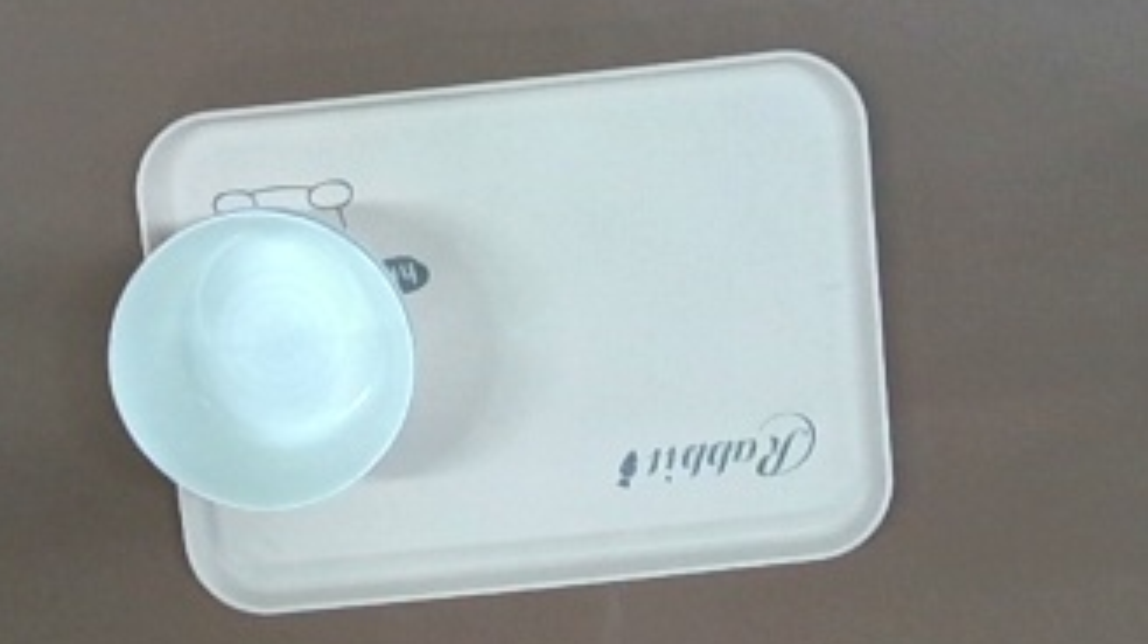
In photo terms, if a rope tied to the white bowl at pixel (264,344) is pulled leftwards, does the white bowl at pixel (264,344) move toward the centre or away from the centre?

Away from the centre.

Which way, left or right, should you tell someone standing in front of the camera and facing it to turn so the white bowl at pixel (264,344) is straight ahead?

Right.

